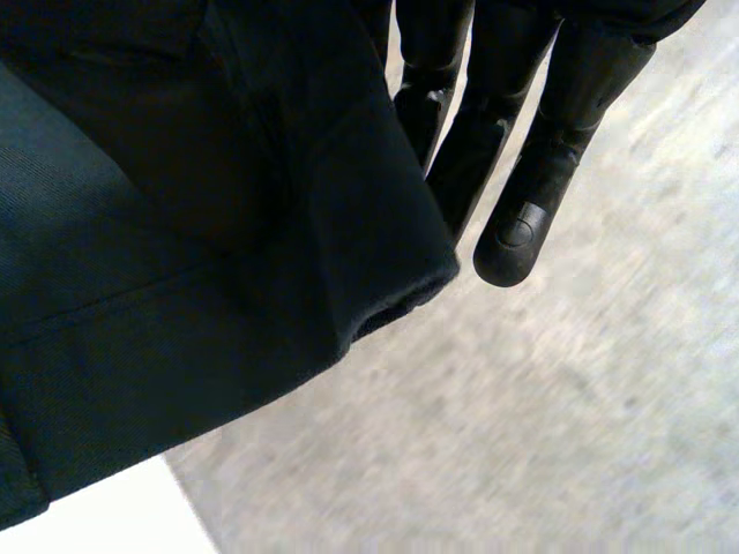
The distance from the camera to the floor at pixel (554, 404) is 62.6 cm.
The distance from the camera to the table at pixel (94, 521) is 54.3 cm.
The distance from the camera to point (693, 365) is 60.0 cm.
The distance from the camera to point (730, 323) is 60.3 cm.
